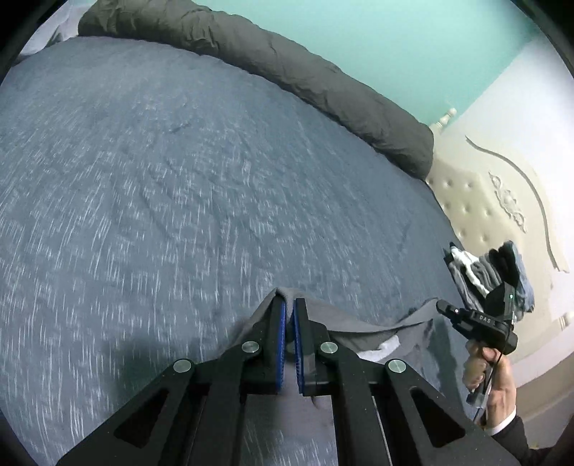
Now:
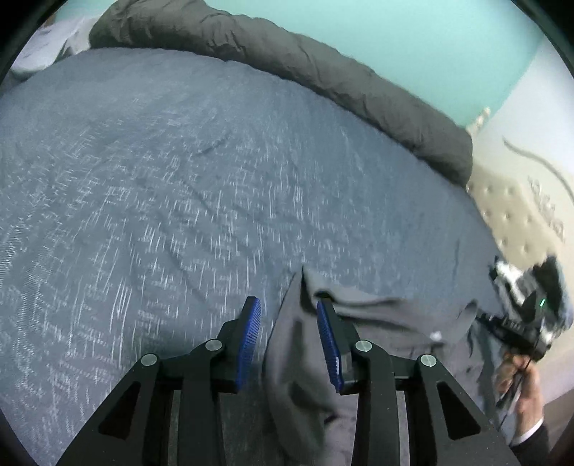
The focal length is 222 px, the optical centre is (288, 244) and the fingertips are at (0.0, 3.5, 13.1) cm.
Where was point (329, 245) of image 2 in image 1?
[269, 204]
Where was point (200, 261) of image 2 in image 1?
[163, 204]
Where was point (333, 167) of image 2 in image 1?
[283, 148]
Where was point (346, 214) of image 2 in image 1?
[288, 184]
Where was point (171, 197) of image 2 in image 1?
[146, 161]
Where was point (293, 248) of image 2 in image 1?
[237, 202]
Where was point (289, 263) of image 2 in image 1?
[232, 212]
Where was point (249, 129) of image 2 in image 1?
[212, 114]
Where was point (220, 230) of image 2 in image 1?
[181, 184]
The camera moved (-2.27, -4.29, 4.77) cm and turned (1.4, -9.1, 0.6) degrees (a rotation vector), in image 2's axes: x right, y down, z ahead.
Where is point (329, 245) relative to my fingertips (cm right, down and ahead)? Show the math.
Same point in image 1: (269, 204)
Lens distortion: small
Without the rotation = (269, 204) rotated by (-1.4, 9.1, -0.6) degrees = (304, 210)
Parallax in y = 210 - 245 = -35 px
Pixels from centre = 210 - 244 = -34 px
Depth = (focal length × move down - pixels from centre × move ahead) / parallax = (222 × (-4.29) - (-34) × 4.77) / (-35) = (-952.38 - (-162.18)) / (-35) = -790.2 / (-35) = 22.6 cm
Right of the camera = (x - centre x) × depth / focal length = (329 - 288) × 22.6 / 222 = 4.2 cm
Down from the camera = (y - centre y) × depth / focal length = (245 - 244) × 22.6 / 222 = 0.1 cm
From the fingertips = (right, down, depth) - fingertips = (4.2, 0.1, 22.6) - (0.0, 3.5, 13.1) = (4.2, -3.4, 9.5) cm
If I closed now, would that point be between the fingertips? no
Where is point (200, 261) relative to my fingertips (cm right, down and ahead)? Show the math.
Same point in image 1: (163, 204)
Lens distortion: too large to triangulate
Depth ≈ 14.6 cm
Right of the camera ≈ -6.2 cm
Down from the camera ≈ 1.1 cm
From the fingertips = (right, down, depth) - fingertips = (-6.2, 1.1, 14.6) - (0.0, 3.5, 13.1) = (-6.2, -2.4, 1.5) cm
If I closed now, would that point be between the fingertips? no
